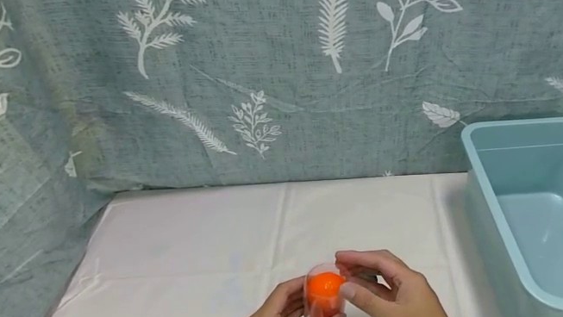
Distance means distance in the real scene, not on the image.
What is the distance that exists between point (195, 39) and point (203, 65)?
4.1cm

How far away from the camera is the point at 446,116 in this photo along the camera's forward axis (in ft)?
2.179

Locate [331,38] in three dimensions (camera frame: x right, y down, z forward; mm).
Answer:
(64, -178, 558)

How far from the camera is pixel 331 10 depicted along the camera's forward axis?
0.527 m

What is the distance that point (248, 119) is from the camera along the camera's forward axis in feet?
2.228

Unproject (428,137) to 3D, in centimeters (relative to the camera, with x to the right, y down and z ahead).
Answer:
(25.0, -3.7, 70.3)

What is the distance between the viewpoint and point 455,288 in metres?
0.599

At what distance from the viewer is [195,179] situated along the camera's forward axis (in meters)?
0.794

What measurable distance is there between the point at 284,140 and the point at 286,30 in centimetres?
21.6

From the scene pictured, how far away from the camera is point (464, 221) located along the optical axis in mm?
673

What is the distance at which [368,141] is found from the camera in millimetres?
708

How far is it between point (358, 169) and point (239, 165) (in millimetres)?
205

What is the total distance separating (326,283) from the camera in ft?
1.547

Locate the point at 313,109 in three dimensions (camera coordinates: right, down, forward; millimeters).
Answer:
(47, -82, 652)

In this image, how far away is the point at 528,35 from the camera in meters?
0.533
